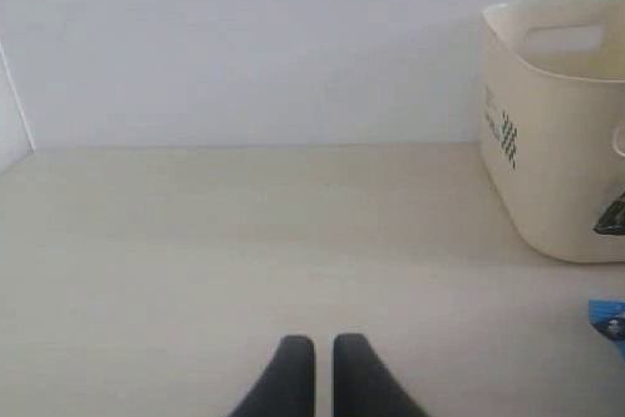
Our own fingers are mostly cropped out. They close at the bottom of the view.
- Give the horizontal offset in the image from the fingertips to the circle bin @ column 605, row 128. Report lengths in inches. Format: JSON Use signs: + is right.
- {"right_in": 6.7}
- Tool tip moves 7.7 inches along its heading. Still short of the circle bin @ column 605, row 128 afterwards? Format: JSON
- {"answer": true}
